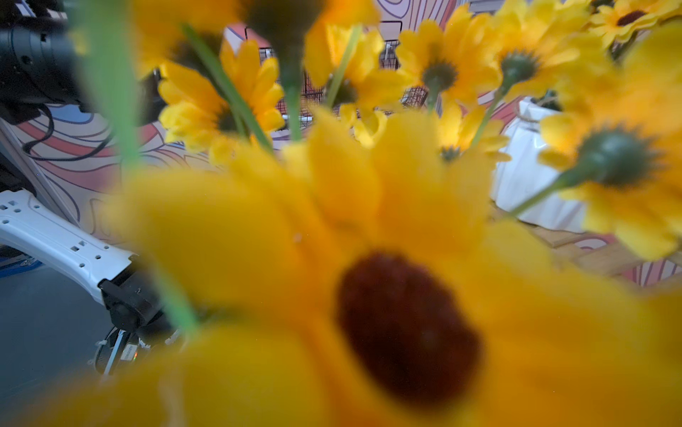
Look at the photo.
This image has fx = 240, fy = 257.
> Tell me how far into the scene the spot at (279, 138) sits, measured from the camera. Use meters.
Looks like 0.073m.
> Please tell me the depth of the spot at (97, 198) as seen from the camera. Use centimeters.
About 56.4cm.
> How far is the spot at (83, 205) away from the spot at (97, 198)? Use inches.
I'd say 1.5in.
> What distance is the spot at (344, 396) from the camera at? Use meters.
Approximately 0.064m.
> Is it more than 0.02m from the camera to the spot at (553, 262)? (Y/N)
Y
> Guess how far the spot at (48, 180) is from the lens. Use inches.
20.7in, roughly.
